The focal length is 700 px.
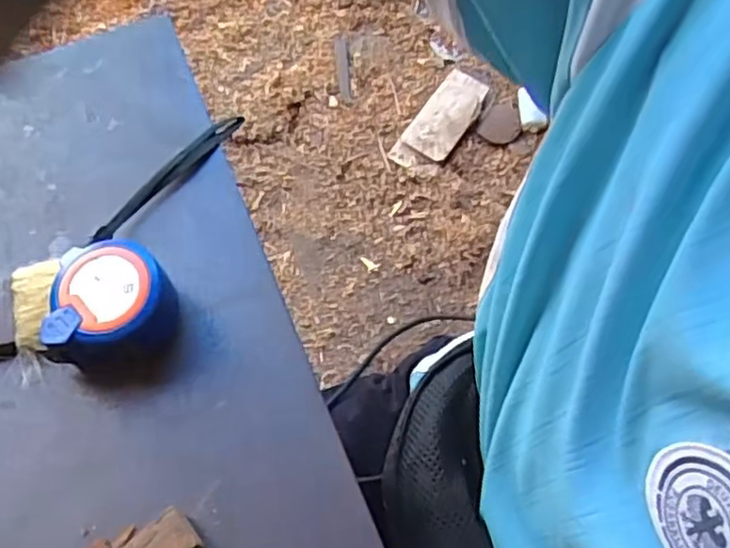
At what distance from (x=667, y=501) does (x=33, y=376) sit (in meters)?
0.323

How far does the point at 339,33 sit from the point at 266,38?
5.86 inches

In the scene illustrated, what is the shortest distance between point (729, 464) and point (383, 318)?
95.2 centimetres

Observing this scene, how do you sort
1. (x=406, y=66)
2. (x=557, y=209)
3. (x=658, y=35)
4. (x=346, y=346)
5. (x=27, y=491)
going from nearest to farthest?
(x=658, y=35) < (x=557, y=209) < (x=27, y=491) < (x=346, y=346) < (x=406, y=66)

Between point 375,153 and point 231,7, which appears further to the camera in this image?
point 231,7

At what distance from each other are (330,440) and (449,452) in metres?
0.106

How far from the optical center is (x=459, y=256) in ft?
4.063

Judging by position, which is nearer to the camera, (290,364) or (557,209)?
(557,209)

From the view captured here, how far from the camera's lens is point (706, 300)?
0.748 ft

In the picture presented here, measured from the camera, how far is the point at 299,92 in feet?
4.411

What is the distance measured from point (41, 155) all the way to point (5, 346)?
134 mm

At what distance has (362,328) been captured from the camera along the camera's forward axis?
3.820 feet

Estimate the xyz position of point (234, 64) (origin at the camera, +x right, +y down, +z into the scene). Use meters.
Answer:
(-0.257, -0.413, 1.378)

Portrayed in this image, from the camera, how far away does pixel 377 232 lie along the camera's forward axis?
1.259 m

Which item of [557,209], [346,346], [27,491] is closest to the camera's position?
[557,209]

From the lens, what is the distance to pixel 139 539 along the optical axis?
0.330 m

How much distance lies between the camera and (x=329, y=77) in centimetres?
137.6

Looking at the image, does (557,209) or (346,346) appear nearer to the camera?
(557,209)

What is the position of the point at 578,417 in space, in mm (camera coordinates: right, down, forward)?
(87, 59, 285)

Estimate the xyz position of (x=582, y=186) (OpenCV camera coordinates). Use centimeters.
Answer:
(9.1, -3.7, 29.3)

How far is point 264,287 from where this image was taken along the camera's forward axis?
0.412 meters

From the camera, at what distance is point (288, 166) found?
4.253 ft

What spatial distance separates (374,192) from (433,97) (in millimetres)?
224
